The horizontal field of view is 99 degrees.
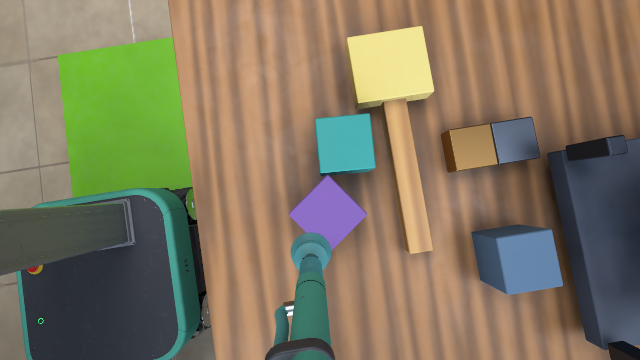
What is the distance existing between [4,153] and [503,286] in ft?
5.654

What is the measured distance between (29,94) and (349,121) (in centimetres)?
153.1

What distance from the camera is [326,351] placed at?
0.103 meters

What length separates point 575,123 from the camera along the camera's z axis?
0.346m

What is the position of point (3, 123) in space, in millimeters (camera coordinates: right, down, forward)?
(-1306, -233, 1142)

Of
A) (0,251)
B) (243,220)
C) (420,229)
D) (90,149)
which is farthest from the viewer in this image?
(90,149)

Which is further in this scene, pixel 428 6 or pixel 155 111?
pixel 155 111

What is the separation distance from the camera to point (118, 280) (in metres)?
0.844

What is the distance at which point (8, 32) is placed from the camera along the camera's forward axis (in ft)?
3.821

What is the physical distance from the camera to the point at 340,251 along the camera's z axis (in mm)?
338

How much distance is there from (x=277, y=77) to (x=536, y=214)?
36.3 centimetres

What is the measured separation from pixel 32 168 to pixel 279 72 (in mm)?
1370

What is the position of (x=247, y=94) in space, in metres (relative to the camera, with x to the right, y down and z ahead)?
(-0.092, -0.108, 0.350)

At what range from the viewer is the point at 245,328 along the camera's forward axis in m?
0.333

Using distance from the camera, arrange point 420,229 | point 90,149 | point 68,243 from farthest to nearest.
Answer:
point 90,149 > point 68,243 > point 420,229

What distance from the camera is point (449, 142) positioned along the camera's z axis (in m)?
0.325

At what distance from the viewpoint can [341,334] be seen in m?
0.332

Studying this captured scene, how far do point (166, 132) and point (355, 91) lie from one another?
104.8cm

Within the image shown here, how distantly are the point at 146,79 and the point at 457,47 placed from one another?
121.2cm

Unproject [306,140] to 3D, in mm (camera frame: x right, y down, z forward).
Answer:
(-17, -49, 346)

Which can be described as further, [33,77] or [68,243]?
[33,77]

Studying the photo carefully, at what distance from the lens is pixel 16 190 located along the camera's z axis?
1.126 m

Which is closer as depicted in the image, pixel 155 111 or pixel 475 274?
pixel 475 274
